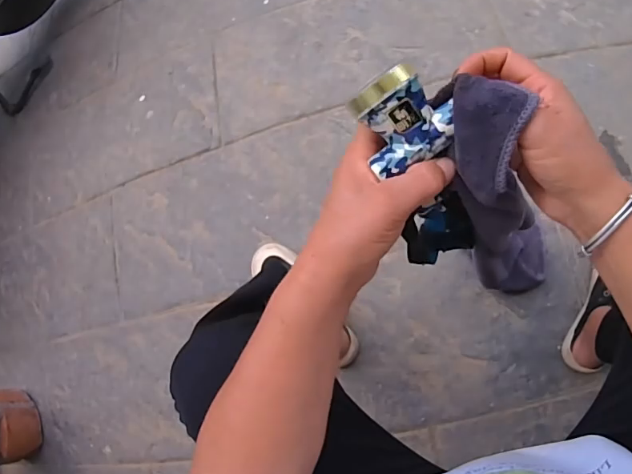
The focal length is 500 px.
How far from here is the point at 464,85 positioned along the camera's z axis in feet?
0.891

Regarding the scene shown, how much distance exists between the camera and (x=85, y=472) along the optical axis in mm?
951

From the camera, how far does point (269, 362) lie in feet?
1.017

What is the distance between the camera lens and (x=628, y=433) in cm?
34.2

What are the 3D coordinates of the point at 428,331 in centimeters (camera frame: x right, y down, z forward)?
(18.5, 15.5, 79.1)

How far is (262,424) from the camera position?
0.314 metres

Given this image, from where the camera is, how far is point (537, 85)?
271 mm

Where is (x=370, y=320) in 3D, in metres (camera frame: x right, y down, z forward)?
(0.091, 0.139, 0.821)

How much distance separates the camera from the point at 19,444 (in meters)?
0.933

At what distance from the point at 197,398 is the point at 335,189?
23.2 centimetres

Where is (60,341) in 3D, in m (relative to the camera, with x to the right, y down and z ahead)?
(-0.603, 0.231, 1.030)

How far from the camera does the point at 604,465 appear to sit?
0.954 feet

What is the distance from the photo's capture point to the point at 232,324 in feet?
1.474
